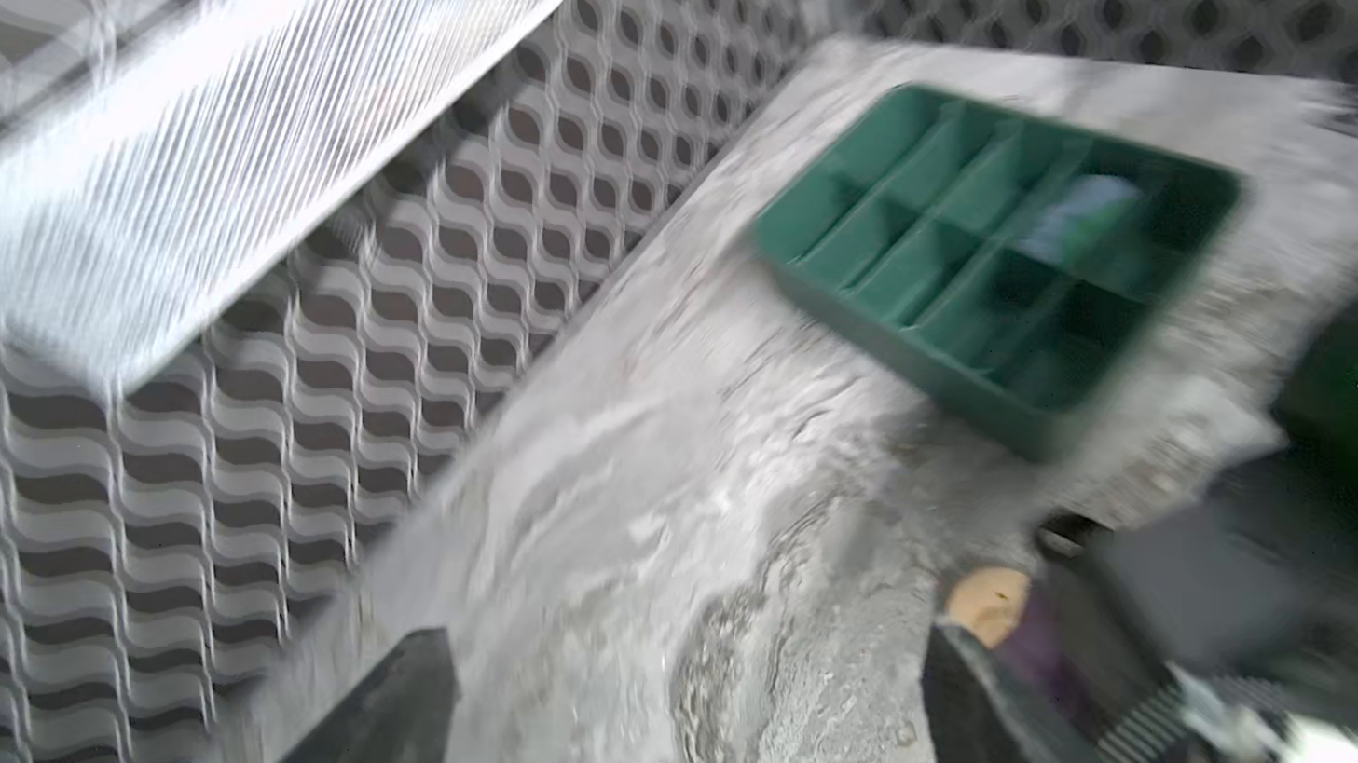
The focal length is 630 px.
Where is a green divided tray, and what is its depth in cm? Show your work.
Pixel: (900, 223)
Opposite edges: (852, 128), (1145, 328)
Size in pixels = √((1145 − 852)² + (328 − 128)²) = 355 px
Real size ≈ 30.2 cm
Distance = focal length × real size / size in pixels = 630 × 30.2 / 355 = 53.6 cm
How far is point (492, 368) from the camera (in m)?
0.690
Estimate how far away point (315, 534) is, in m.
0.602
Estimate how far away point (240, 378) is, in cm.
52.1
